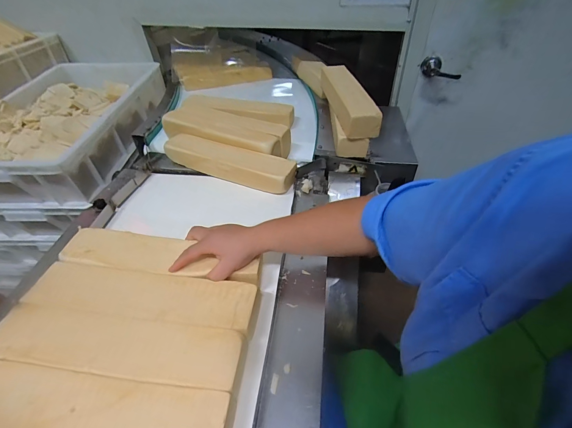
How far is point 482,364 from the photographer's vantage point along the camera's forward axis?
0.722 ft

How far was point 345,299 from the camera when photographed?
61.5 centimetres

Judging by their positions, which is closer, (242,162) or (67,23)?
(242,162)

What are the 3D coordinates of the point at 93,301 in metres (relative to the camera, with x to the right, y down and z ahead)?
(-0.287, 0.131, 0.451)

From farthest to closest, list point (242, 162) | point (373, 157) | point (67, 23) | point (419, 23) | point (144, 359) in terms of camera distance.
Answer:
point (67, 23) → point (419, 23) → point (373, 157) → point (242, 162) → point (144, 359)

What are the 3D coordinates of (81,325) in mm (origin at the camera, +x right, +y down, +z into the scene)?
(-288, 158, 428)

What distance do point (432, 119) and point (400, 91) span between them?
0.17 metres

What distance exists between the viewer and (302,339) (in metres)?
0.44

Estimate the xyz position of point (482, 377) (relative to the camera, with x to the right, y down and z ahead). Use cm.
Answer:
(15.1, 12.5, 21.8)

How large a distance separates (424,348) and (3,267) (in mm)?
1579

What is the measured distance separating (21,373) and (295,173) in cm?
55.9

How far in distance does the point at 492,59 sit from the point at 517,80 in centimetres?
16.1

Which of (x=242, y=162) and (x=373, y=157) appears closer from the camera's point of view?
(x=242, y=162)

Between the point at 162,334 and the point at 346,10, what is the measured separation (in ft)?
3.44

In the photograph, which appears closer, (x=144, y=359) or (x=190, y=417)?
(x=190, y=417)

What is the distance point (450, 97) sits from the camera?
101.8cm

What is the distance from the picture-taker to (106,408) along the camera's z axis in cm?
35.8

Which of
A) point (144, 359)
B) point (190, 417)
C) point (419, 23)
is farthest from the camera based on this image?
point (419, 23)

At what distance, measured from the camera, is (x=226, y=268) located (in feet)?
1.53

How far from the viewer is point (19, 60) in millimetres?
1049

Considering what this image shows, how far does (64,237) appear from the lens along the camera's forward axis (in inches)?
34.46

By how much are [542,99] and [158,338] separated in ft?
4.57

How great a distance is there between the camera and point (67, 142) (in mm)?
789
